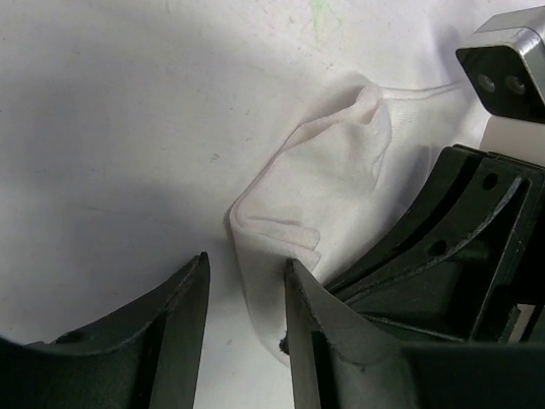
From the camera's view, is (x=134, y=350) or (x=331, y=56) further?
(x=331, y=56)

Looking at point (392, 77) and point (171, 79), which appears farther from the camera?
point (392, 77)

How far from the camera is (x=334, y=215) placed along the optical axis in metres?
0.188

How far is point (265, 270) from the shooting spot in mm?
167

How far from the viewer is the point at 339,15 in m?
0.157

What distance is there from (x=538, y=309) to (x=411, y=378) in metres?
0.158

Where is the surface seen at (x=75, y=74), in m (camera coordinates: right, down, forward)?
(-0.053, -0.035, 0.106)

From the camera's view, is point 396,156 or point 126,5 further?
point 396,156

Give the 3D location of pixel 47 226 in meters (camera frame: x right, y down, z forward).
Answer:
(-0.065, 0.006, 0.112)

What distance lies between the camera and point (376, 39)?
0.175m

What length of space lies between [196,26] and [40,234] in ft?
0.254

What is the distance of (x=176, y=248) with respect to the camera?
14.2 cm

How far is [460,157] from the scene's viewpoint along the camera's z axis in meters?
0.184

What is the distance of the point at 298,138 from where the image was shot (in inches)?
6.44

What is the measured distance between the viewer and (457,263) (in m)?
0.174

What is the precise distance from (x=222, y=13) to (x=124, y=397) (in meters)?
0.112

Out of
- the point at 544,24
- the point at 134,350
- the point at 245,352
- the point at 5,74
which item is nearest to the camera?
the point at 134,350

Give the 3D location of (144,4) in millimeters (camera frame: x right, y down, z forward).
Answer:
(-36, -56, 111)

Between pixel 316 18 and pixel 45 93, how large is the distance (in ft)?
0.323

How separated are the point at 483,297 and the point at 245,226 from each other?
10.4 cm

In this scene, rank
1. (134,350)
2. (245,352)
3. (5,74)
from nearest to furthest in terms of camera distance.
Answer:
1. (134,350)
2. (5,74)
3. (245,352)

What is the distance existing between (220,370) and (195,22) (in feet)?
0.464

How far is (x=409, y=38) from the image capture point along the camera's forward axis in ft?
0.616
